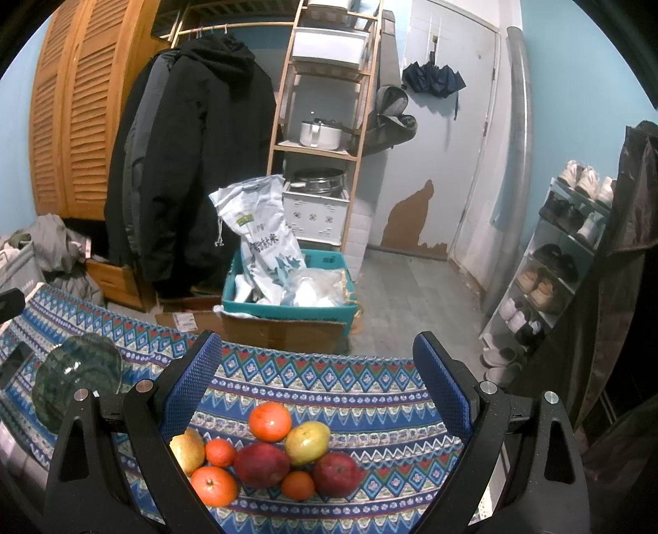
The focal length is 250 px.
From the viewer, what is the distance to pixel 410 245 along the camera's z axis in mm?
1801

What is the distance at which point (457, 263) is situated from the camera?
174.3 centimetres

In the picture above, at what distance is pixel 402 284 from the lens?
1.48 m

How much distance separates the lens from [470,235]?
1.62 metres

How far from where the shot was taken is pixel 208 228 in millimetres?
689

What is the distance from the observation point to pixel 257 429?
301mm

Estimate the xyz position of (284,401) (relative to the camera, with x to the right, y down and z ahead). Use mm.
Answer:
(-58, 232, 389)

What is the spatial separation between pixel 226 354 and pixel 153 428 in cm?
42.1

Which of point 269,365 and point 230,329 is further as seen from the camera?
point 230,329

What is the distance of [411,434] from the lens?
1.136 ft

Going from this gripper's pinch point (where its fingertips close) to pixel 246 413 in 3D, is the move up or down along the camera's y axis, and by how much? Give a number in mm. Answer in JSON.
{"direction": "down", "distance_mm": 208}

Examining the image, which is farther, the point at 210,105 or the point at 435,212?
the point at 435,212

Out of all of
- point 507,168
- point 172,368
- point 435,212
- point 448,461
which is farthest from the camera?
point 435,212

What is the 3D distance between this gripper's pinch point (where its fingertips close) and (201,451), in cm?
29.4

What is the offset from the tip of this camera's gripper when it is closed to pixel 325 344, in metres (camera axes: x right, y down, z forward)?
(0.021, 0.191, 0.585)

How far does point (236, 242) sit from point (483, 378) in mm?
1139

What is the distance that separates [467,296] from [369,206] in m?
0.93

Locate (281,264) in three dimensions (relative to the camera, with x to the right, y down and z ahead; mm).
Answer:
(-100, -3, 695)

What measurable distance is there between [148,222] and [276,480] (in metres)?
0.66

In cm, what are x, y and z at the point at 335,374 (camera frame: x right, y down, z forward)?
(3.2, 19.9, 43.6)

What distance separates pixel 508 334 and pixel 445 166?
114.8 centimetres

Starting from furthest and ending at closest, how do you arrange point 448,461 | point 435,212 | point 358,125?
point 435,212 → point 358,125 → point 448,461

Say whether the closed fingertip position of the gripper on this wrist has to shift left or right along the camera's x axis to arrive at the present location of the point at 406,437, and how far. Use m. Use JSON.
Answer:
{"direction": "right", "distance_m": 0.149}

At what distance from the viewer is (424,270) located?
1669 mm

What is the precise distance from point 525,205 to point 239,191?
1.42 metres

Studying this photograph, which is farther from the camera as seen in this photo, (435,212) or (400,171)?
(435,212)

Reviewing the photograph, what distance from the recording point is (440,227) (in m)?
1.71
